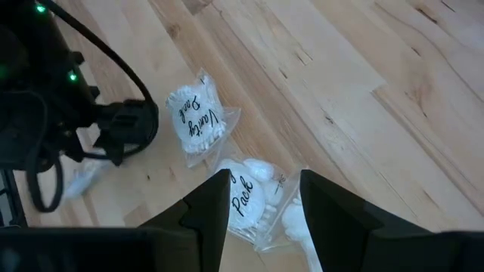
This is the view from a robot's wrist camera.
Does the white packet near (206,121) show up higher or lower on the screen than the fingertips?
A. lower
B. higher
B
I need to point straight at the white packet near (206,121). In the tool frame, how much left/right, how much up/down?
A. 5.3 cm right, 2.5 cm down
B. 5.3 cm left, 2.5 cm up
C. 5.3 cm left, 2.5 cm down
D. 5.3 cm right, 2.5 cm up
C
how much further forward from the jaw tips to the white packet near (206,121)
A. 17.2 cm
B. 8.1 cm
A
